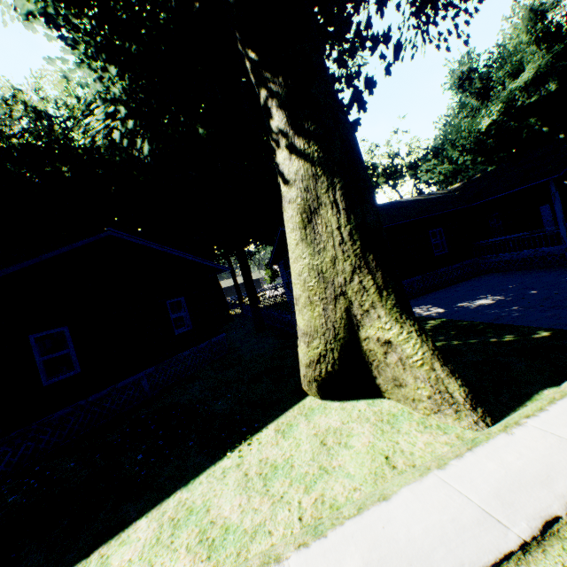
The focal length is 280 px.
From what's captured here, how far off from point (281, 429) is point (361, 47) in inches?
784

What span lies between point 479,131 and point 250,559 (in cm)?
4903

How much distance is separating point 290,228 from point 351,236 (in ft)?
5.78

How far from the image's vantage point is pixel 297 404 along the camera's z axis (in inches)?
286

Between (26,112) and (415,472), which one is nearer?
(415,472)

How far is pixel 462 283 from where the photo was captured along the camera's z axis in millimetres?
16734

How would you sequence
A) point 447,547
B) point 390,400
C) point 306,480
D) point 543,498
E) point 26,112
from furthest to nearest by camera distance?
point 26,112
point 390,400
point 306,480
point 543,498
point 447,547

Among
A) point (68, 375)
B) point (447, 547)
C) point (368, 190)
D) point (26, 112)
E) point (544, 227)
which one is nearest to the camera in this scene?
point (447, 547)

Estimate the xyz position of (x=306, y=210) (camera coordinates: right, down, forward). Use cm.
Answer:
(59, -184, 713)

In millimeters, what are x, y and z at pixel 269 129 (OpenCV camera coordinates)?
(-384, -4295, 7922)

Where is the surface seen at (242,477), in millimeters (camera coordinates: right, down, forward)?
(-737, 3465, 5074)

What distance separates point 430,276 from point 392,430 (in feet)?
47.8

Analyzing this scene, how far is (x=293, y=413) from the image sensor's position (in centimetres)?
687

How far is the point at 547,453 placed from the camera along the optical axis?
376cm

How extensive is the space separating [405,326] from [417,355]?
611 mm

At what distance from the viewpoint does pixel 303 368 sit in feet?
24.7

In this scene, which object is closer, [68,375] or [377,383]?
[377,383]

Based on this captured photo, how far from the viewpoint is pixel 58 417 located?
28.7ft

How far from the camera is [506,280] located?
1464 cm

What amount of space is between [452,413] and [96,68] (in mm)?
16335

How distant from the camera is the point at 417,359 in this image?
548 centimetres

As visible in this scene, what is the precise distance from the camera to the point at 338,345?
264 inches

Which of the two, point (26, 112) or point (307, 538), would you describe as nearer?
point (307, 538)
